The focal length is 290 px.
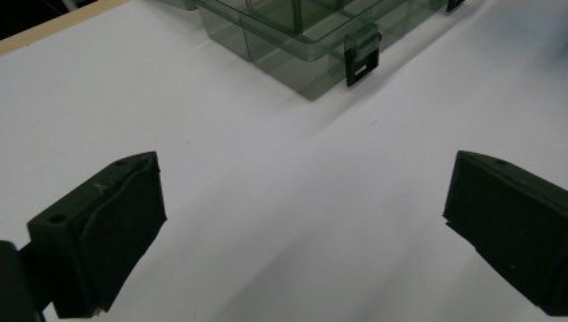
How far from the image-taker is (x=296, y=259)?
0.423 feet

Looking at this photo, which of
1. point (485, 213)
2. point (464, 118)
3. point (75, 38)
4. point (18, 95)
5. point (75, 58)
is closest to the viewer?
point (485, 213)

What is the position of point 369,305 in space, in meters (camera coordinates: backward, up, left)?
(-0.115, -0.057, -0.034)

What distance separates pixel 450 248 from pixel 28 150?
25.2cm

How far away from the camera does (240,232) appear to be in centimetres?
13.9

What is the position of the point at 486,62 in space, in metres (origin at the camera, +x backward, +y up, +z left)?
(-0.193, 0.066, -0.136)

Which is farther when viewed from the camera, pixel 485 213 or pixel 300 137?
pixel 300 137

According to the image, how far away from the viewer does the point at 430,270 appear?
12.0cm

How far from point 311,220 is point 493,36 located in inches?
7.66

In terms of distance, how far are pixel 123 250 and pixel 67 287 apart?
0.043 feet

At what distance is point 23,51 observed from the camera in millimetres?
270

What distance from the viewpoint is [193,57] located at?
0.234 m

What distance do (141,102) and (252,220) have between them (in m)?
0.129

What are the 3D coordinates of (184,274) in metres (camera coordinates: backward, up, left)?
(-0.130, -0.051, 0.045)

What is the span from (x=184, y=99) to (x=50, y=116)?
0.100 metres

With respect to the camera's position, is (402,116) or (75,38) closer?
(402,116)

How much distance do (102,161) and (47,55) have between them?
16.5 cm

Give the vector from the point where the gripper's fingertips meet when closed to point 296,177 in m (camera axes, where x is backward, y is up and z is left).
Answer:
(-0.043, -0.007, 0.003)

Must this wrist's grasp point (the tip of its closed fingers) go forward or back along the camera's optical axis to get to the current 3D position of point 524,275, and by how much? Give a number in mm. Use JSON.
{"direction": "back", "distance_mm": 44}

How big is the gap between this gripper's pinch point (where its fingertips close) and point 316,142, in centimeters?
5.8

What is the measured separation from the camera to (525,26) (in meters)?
0.212

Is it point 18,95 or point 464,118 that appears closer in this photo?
point 464,118

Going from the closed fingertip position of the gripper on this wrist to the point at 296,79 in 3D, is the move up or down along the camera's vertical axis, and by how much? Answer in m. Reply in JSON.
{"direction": "up", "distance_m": 0.054}

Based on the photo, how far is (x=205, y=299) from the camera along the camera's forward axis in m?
0.123

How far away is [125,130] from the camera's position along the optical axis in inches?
7.52

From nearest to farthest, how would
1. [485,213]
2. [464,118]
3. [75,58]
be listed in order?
1. [485,213]
2. [464,118]
3. [75,58]

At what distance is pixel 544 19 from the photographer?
0.703 ft
